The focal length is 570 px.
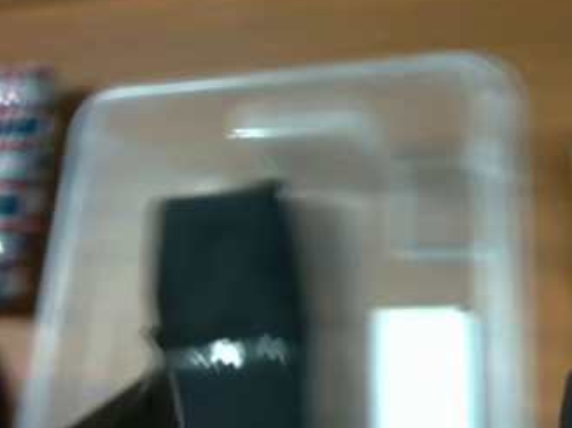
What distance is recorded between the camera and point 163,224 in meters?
0.411

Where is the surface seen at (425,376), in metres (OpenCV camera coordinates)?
(0.099, 0.115, 0.394)

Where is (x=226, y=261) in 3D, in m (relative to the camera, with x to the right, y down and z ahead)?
(-0.038, 0.032, 0.399)

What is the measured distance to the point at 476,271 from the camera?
40.0 cm

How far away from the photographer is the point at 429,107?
1.172 ft

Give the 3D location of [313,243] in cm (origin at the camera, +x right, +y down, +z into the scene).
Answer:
(2.4, 2.3, 45.6)

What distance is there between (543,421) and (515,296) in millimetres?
85

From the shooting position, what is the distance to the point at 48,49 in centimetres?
63.4

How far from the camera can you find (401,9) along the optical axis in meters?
0.486

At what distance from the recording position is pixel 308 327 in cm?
40.9

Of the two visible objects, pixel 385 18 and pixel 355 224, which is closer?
pixel 355 224

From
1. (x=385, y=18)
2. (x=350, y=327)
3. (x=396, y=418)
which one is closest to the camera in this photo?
(x=396, y=418)

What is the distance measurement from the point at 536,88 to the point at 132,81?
380 mm

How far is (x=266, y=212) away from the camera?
0.408m

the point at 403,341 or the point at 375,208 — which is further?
the point at 375,208

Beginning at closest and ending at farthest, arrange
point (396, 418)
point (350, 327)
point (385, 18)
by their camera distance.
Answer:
point (396, 418) < point (350, 327) < point (385, 18)

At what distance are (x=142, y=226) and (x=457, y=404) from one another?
305 millimetres

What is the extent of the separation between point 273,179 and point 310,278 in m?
0.083

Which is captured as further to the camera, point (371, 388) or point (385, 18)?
point (385, 18)

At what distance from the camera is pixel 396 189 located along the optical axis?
17.34 inches

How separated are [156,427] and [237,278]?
0.307 meters

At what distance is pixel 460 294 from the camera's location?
0.400 metres

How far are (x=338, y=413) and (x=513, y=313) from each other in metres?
0.144
